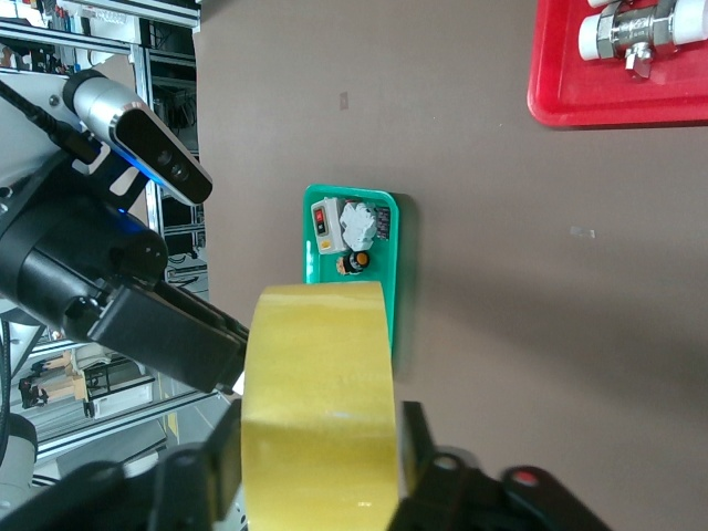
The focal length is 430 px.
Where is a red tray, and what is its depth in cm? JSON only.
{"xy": [573, 93], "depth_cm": 47.6}
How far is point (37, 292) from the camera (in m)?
0.195
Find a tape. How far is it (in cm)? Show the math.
Position in the image: (318, 415)
Endpoints: (242, 410), (393, 405)
Apparent size = √((393 - 242)² + (410 - 405)²) = 151 px
True size ≈ 4.8 cm
Distance = focal length × true size / apparent size = 430 × 4.8 / 151 = 13.7 cm
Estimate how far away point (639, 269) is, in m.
0.456
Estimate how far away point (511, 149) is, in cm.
54.8
